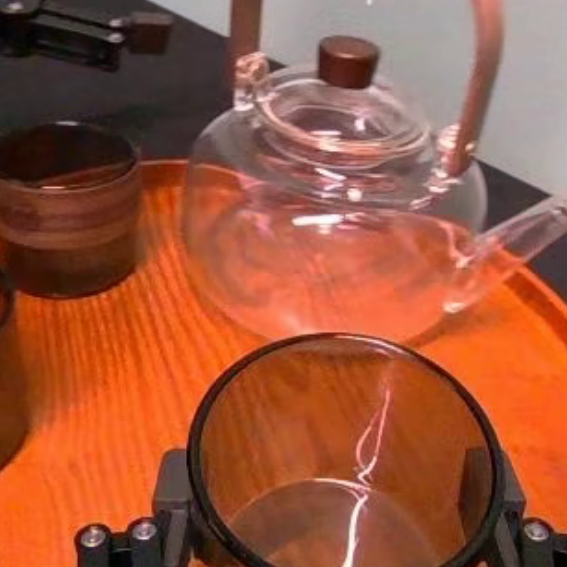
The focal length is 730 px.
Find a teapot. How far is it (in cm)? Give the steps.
Location: (335, 211)
Edge pixels: (187, 170), (496, 64)
Size in pixels = sqrt((496 - 187)^2 + (170 - 64)^2) = 327 px
Real size ≈ 14.1 cm
Depth = focal length * real size / size in pixels = 730 * 14.1 / 327 = 31.5 cm
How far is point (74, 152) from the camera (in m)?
0.359
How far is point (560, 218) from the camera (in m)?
0.283
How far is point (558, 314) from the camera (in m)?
0.348
